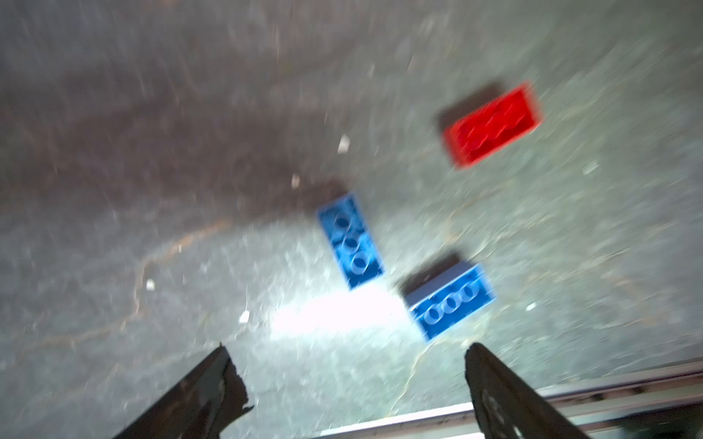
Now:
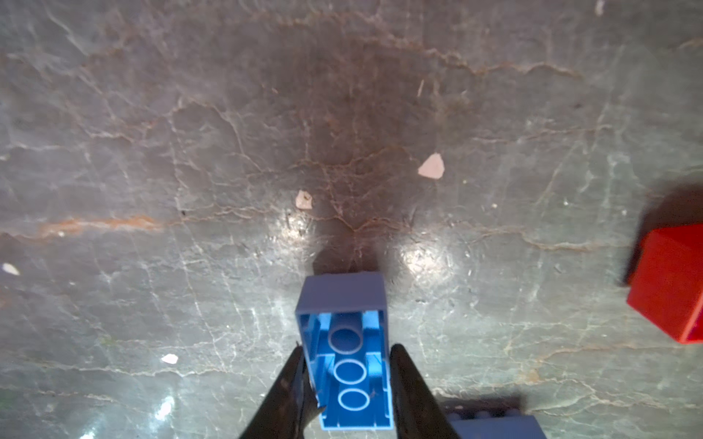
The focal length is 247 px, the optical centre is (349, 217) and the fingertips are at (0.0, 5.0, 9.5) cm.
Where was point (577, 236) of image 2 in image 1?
[419, 149]
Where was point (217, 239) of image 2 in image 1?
[260, 217]
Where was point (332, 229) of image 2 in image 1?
[312, 190]
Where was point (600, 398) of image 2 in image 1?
[496, 235]
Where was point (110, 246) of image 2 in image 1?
[205, 245]
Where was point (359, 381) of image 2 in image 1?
[357, 249]
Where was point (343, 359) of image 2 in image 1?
[345, 236]
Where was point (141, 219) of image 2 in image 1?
[221, 220]
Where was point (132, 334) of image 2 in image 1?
[220, 306]
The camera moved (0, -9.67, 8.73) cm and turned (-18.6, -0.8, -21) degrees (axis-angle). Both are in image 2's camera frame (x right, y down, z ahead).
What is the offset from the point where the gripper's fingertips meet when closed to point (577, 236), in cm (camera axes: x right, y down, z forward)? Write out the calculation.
Match in image 1: (419, 149)
Lens distortion: small
Corrected for the turn = (419, 149) rotated by (18.6, 0.8, 21) degrees = (471, 89)
Shift in y = 89 - 236 = -147 px
Pixels from centre = 89 - 217 = -128 px
Depth = (focal length × move down - pixels from centre × move ahead) / shift = (247 × (-9.67) - (-128) × 8.73) / (-147) = (-2388.49 - (-1117.44)) / (-147) = -1271.05 / (-147) = 8.6 cm
Right of the camera = (x - centre x) × depth / focal length = (577 - 349) × 8.6 / 247 = 7.9 cm
Down from the camera = (y - centre y) × depth / focal length = (236 - 217) × 8.6 / 247 = 0.7 cm
Offset = (right, down, depth) - fingertips = (7.9, 0.7, 8.6) - (0.0, 5.0, 9.5) = (7.9, -4.3, -0.9) cm
Between the fingers? no
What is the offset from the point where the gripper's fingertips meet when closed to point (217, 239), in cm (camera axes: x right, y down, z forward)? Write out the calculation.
Match in image 1: (260, 217)
Lens distortion: small
Corrected for the turn = (260, 217) rotated by (18.6, 0.8, 21) degrees = (279, 101)
Shift in y = 101 - 239 = -138 px
Pixels from centre = 101 - 217 = -116 px
Depth = (focal length × move down - pixels from centre × move ahead) / shift = (247 × (-9.67) - (-116) × 8.73) / (-138) = (-2388.49 - (-1012.68)) / (-138) = -1375.81 / (-138) = 10.0 cm
Right of the camera = (x - centre x) × depth / focal length = (217 - 349) × 10.0 / 247 = -5.3 cm
Down from the camera = (y - centre y) × depth / focal length = (239 - 217) × 10.0 / 247 = 0.9 cm
Offset = (right, down, depth) - fingertips = (-5.3, 0.9, 10.0) - (0.0, 5.0, 9.5) = (-5.3, -4.1, 0.5) cm
Between the fingers? no
